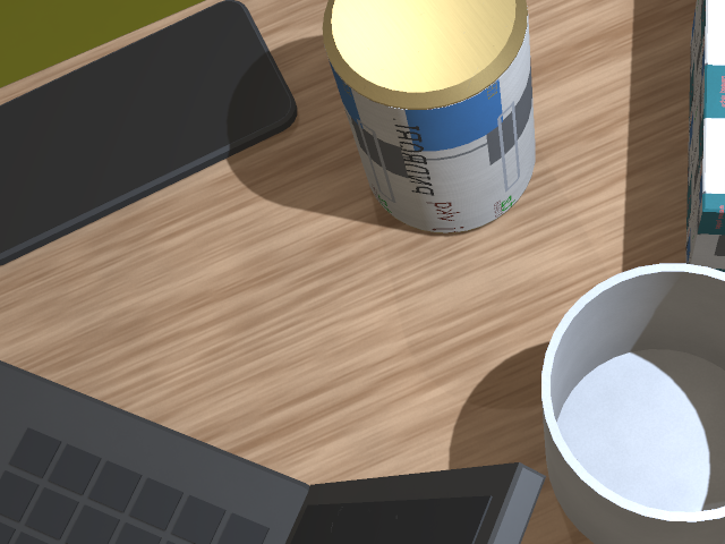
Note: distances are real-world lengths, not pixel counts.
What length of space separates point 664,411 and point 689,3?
0.193 m

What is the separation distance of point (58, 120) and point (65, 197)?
4.1 centimetres

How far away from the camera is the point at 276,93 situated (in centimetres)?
55.1

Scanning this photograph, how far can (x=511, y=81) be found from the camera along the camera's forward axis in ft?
1.422

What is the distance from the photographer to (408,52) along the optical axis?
42.7 centimetres

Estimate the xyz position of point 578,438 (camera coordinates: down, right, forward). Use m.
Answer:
(0.064, 0.084, 0.471)

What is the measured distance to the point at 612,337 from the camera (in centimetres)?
45.8

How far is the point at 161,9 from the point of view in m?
1.706

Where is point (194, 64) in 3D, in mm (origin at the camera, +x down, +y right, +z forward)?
(-96, -78, 564)

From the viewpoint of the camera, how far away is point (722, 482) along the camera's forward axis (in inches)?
17.94

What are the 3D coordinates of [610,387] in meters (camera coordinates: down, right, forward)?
(0.045, 0.097, 0.477)

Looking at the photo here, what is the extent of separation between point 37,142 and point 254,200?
0.106 metres

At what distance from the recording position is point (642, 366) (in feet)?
1.569

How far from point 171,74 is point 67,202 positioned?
0.076 meters

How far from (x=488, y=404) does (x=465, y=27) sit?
151 millimetres

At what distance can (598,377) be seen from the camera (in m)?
0.479

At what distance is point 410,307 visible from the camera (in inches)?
20.00
